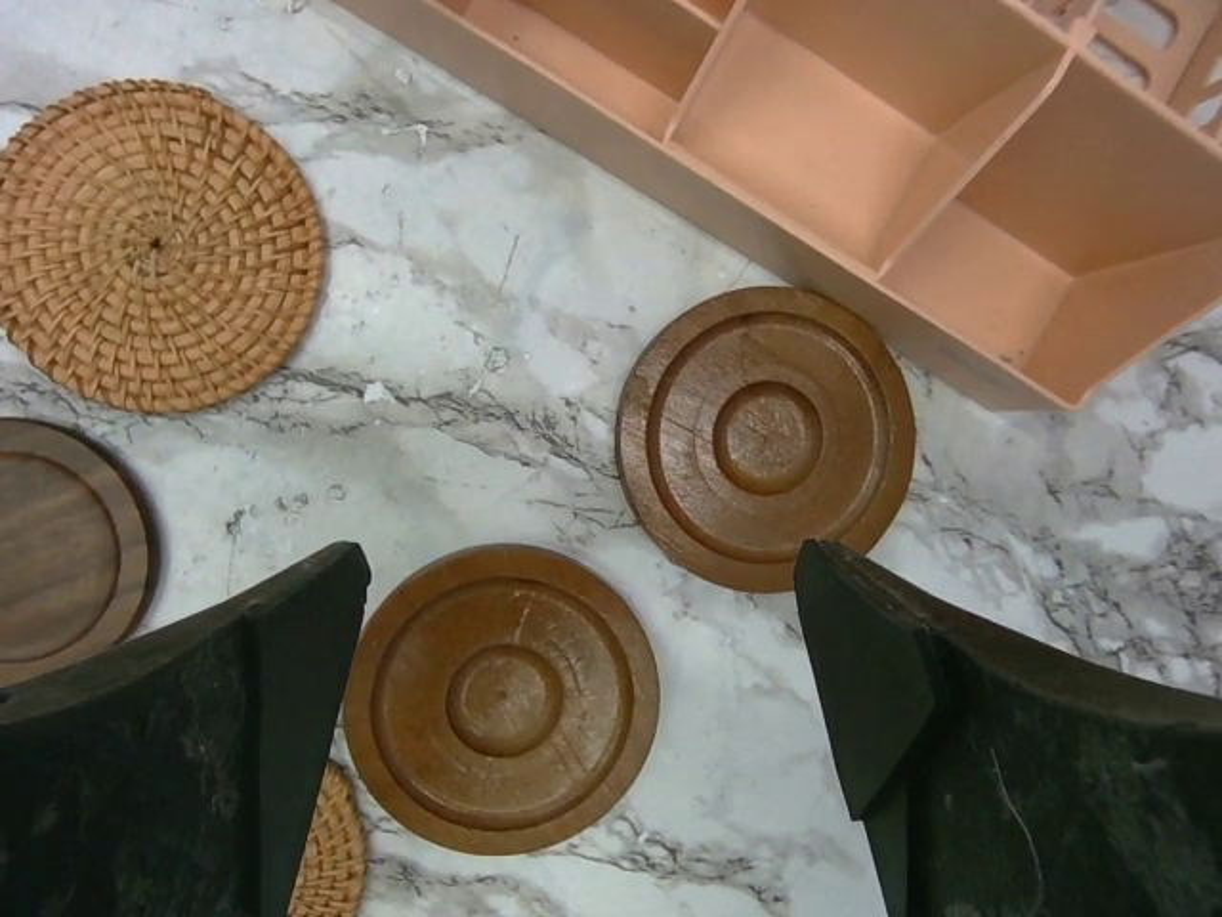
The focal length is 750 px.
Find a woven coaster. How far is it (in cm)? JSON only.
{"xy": [163, 253], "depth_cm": 24.5}
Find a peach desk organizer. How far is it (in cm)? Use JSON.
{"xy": [951, 167], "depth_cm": 22.5}
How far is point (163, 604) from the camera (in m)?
0.26
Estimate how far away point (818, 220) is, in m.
0.25
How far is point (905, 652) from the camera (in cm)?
9.6
